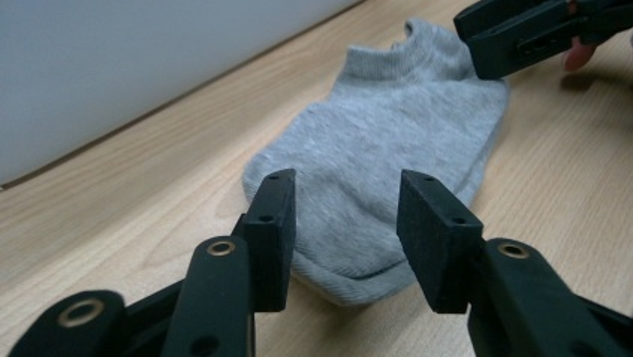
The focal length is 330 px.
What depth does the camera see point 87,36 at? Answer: From where the picture was taken, point 87,36 is about 11.7 cm away.
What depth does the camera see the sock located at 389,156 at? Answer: From where the picture was taken, the sock located at 389,156 is about 13.0 cm away.
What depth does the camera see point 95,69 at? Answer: From where the picture was taken, point 95,69 is about 12.6 cm away.
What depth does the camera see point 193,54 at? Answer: From where the picture was taken, point 193,54 is about 15.6 cm away.
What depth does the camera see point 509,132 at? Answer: From where the picture was taken, point 509,132 is about 17.3 cm away.
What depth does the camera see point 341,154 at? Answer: From where the picture was taken, point 341,154 is about 12.9 cm away.
